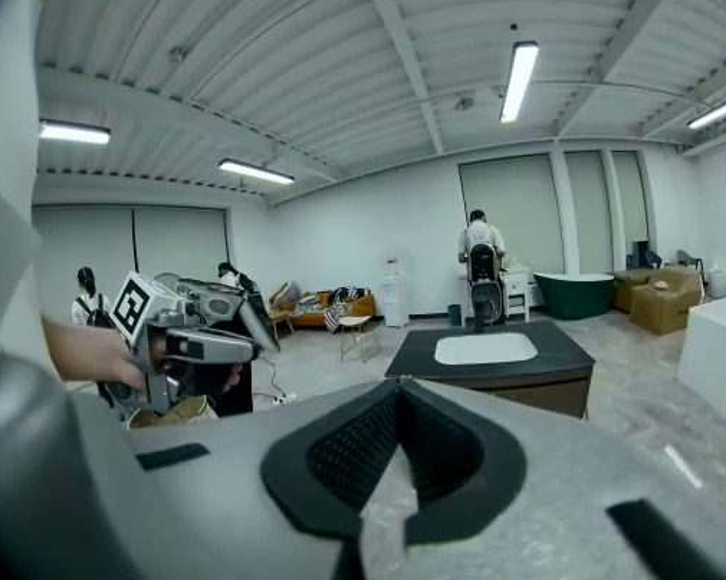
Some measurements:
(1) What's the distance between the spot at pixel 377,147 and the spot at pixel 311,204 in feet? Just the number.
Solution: 6.6
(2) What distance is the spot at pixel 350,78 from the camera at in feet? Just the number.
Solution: 5.3
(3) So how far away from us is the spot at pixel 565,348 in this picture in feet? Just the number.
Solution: 2.2
